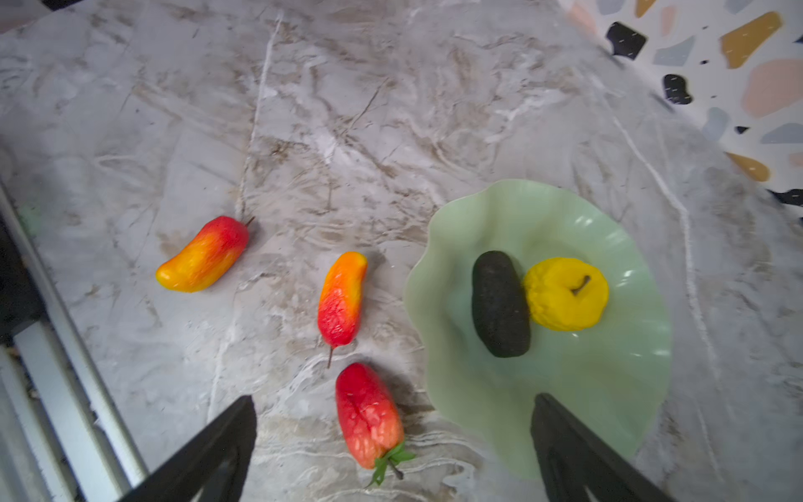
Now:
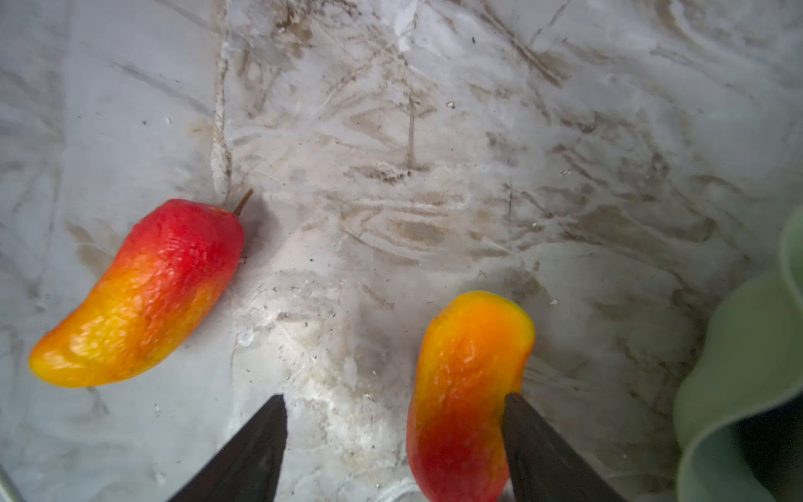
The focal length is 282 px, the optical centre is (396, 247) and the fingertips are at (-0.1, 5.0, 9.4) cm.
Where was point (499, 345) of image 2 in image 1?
[349, 267]
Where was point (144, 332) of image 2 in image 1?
[204, 265]
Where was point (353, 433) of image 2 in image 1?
[294, 331]
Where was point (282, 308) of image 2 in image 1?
[263, 271]
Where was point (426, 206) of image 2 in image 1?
[335, 225]
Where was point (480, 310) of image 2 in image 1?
[345, 256]
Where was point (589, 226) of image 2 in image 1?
[407, 233]
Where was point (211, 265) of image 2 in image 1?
[236, 241]
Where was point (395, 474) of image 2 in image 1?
[315, 352]
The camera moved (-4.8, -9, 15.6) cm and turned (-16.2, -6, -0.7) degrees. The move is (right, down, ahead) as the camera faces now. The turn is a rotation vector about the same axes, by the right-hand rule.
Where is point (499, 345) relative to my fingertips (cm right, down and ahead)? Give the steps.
In image 1: (349, 267)
Lens distortion: small
Without the rotation = (349, 267) rotated by (16.2, 6, 0.7) degrees = (379, 186)
Disparity in y = 186 − 345 = -159 px
Pixels from centre = 186 − 247 = -61 px
Depth = (focal length × move down − pixels from centre × move ahead) / disparity = (282 × (-9) − (-61) × 15.6) / (-159) = (-2538 − (-951.6)) / (-159) = -1586.4 / (-159) = 10.0 cm
Right of the camera ≈ 3.7 cm
Down from the camera ≈ 3.3 cm
Offset = (right, down, depth) − fingertips = (3.7, 3.3, 10.0) − (-0.1, 5.0, 9.4) = (3.8, -1.7, 0.6) cm
Between the fingers? maybe
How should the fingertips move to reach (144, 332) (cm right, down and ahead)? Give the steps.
In image 1: (204, 265)
Lens distortion: small
Without the rotation = (204, 265) rotated by (16.2, 6, 0.7) degrees = (241, 183)
Disparity in y = 183 − 332 = -149 px
Pixels from centre = 183 − 247 = -64 px
Depth = (focal length × move down − pixels from centre × move ahead) / disparity = (282 × (-9) − (-64) × 15.6) / (-149) = (-2538 − (-998.4)) / (-149) = -1539.6 / (-149) = 10.3 cm
Right of the camera ≈ -9.2 cm
Down from the camera ≈ 2.9 cm
Offset = (right, down, depth) − fingertips = (-9.2, 2.9, 10.3) − (-0.1, 5.0, 9.4) = (-9.1, -2.1, 0.9) cm
Between the fingers? no
